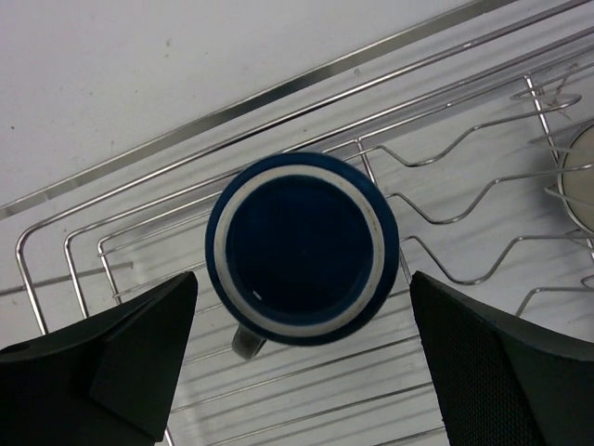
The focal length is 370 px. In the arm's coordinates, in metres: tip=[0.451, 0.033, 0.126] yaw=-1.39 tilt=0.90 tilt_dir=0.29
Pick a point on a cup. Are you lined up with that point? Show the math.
Cup: pixel (302, 243)
Going straight down, the gripper lands at: (301, 272)
Gap right in the image ≈ 0.000 m
Gap up in the image ≈ 0.012 m
Image right, in the arm's axes = (cos(yaw), sin(yaw)) = (cos(-1.39), sin(-1.39)) = (0.180, -0.984)
Image up, in the arm's axes = (-sin(yaw), cos(yaw)) = (0.984, 0.180)
Move = gap right · image right + gap up · image up = 0.000 · (0.180, -0.984) + 0.012 · (0.984, 0.180) = (0.012, 0.002) m
Target = tip + move = (0.451, 0.033) + (0.012, 0.002) = (0.463, 0.035) m
Length of the move = √(0.012² + 0.002²) = 0.012 m
Lined up (within 0.02 m)? 0.012 < 0.02, so yes
